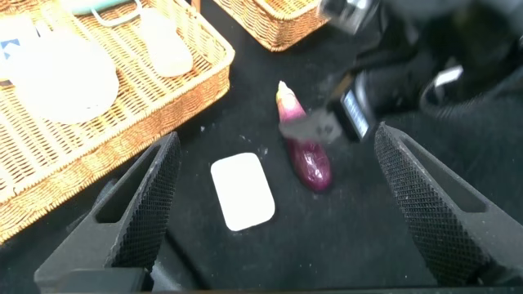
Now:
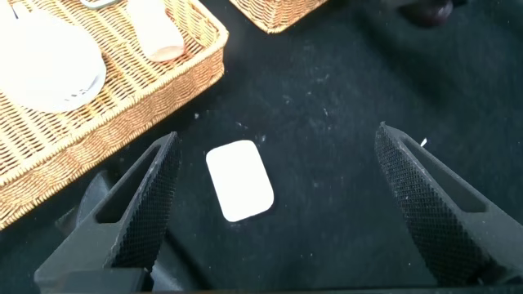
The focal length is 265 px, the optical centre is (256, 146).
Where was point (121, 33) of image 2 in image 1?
[133, 49]
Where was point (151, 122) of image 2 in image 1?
[159, 133]
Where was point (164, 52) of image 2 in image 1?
[174, 68]
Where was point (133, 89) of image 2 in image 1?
[143, 102]
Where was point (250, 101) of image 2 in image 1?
[254, 116]
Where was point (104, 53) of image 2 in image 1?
[117, 68]
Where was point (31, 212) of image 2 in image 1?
[44, 217]
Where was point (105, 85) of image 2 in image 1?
[118, 98]
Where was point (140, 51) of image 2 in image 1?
[151, 67]
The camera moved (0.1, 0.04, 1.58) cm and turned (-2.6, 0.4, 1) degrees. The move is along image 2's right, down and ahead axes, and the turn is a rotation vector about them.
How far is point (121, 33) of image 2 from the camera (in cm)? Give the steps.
In image 1: (133, 49)
Lens distortion: small
Without the rotation = (133, 49) rotated by (2.6, -0.4, -1) degrees = (127, 37)
Shift in x = 127 - 121 = 6 px, too small to triangulate
Depth ≈ 36.4 cm
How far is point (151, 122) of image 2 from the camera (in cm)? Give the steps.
In image 1: (159, 133)
Lens distortion: small
Without the rotation = (159, 133) rotated by (2.6, -0.4, -1) degrees = (156, 123)
Shift in x = 156 - 151 = 5 px, too small to triangulate
Depth ≈ 31.6 cm
